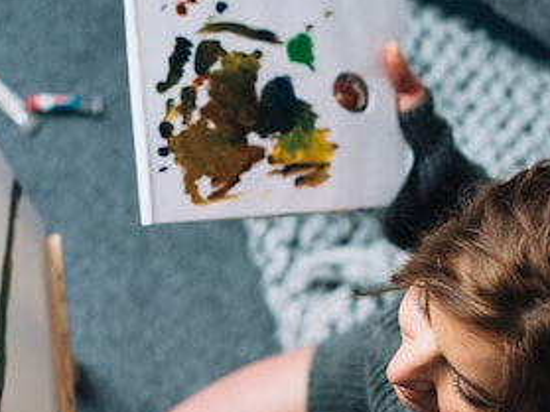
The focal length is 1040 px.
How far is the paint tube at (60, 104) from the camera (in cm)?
144.9
